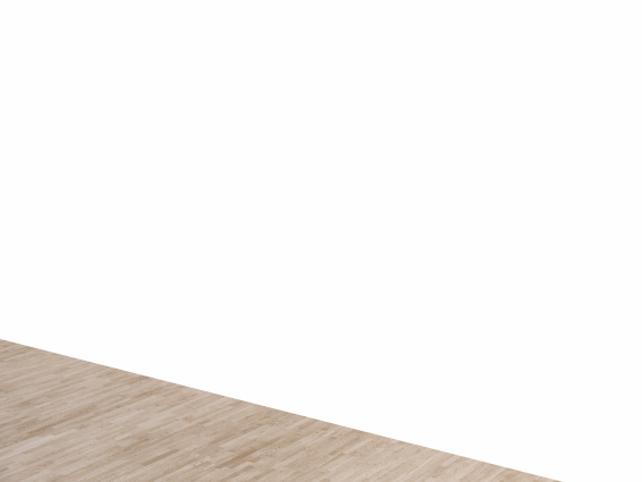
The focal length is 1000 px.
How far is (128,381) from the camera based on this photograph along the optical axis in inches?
191

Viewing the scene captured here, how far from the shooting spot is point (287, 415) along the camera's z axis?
4372 millimetres

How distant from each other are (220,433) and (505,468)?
117cm

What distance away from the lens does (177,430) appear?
419cm

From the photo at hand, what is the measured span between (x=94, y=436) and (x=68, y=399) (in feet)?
1.67

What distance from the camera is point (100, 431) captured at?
4.18m

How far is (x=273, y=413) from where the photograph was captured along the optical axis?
4399mm

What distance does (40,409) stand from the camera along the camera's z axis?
444cm

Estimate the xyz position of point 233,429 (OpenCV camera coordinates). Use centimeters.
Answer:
(-37, 80, 421)

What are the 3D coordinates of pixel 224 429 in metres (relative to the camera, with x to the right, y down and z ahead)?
(-0.41, 0.80, 4.21)

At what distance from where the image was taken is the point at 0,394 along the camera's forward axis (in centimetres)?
466

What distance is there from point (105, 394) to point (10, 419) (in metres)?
0.48

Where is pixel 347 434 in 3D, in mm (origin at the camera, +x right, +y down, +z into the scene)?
(107, 803, 4144)

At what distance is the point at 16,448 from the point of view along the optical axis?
13.1ft

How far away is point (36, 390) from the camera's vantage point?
185 inches

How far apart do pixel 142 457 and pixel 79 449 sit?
28cm
